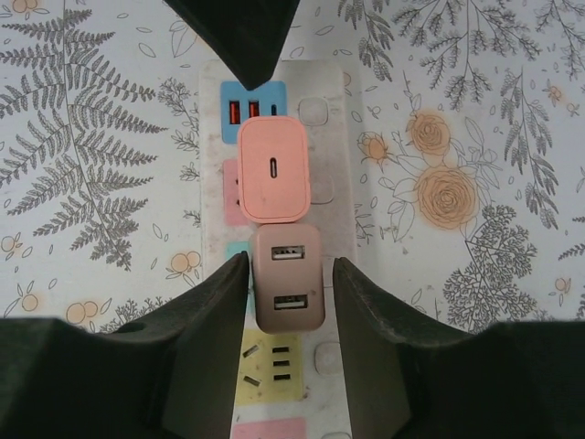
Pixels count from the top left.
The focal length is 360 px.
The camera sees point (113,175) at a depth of 0.203 meters.
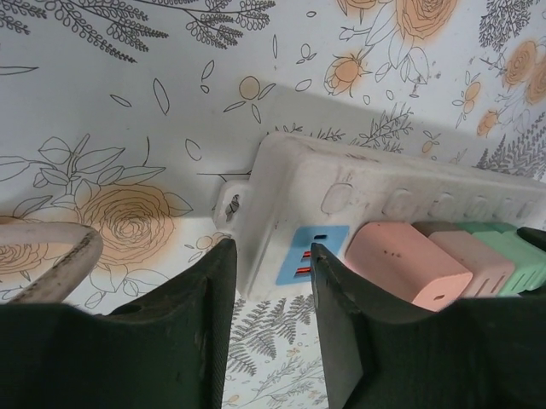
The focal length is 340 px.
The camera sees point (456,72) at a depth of 0.188 meters.
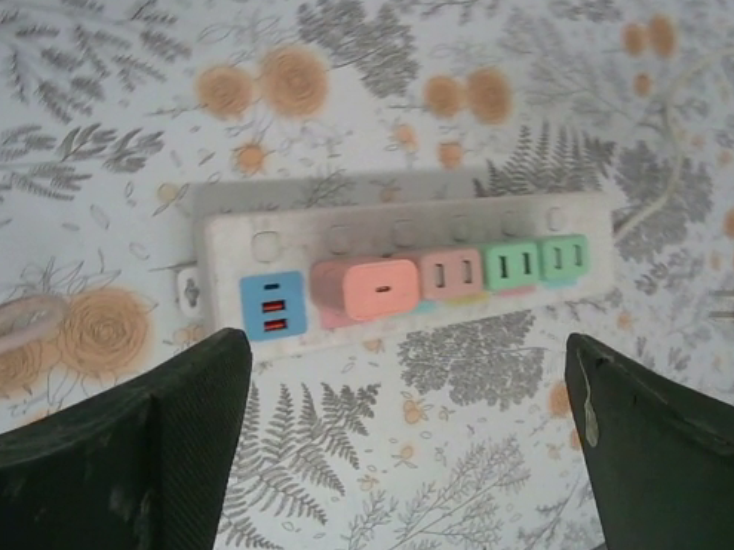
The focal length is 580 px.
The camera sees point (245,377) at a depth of 0.149 meters.
